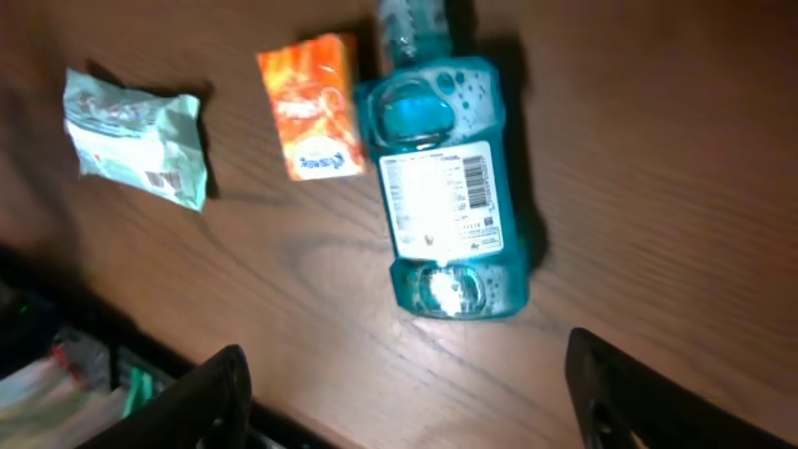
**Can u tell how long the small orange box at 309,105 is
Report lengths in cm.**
Around 7.2 centimetres long.

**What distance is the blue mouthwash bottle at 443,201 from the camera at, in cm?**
Close to 19.5 centimetres.

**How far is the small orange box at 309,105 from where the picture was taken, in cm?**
Close to 21.4 centimetres.

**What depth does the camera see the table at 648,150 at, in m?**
It's about 0.190 metres away.

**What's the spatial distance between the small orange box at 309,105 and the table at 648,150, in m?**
Roughly 0.169 metres in a straight line.

